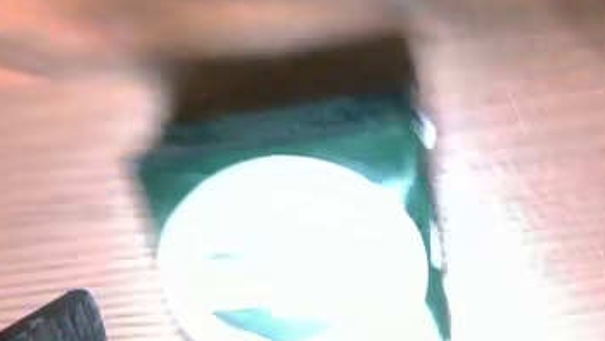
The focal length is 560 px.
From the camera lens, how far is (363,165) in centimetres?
11.4

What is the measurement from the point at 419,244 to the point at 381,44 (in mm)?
46

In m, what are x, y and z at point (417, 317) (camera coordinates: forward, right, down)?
(0.123, 0.025, 0.032)

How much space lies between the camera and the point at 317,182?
0.12m

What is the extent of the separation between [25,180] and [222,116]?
52mm

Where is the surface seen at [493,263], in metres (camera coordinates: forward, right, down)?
(0.147, 0.051, 0.025)

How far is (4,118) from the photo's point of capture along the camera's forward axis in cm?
14.1

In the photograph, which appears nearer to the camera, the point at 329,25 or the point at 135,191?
the point at 329,25

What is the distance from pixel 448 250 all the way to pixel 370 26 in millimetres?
63

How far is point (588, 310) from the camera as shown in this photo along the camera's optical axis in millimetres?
151

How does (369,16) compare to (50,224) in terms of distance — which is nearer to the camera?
(369,16)

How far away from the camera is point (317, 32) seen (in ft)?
0.41

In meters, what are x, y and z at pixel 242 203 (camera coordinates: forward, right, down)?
(0.117, -0.012, 0.006)

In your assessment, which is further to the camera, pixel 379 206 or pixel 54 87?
pixel 54 87

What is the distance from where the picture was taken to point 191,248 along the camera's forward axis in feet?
0.40

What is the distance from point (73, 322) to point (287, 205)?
0.144 ft

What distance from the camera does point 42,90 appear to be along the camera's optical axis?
0.450 ft

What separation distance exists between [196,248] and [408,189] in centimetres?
4.5

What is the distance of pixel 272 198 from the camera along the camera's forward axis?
0.12 metres

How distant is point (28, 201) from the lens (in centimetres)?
15.0
